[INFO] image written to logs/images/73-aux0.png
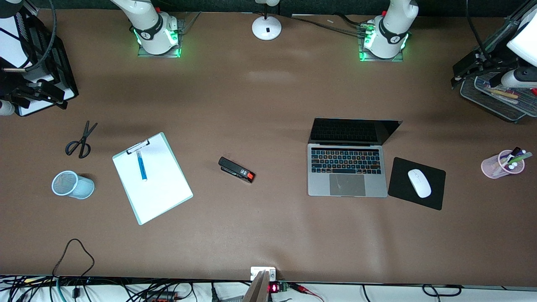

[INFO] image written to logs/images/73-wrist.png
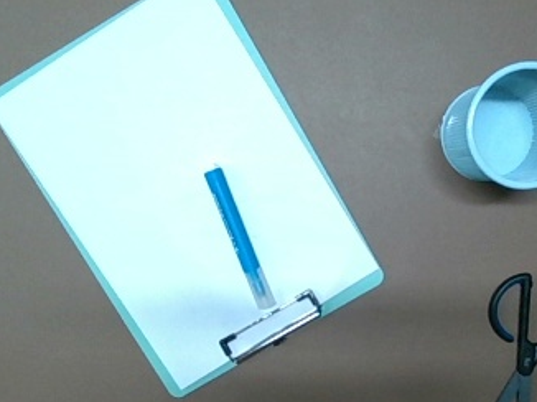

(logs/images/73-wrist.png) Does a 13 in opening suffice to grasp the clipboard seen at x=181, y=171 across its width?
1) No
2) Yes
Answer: 2
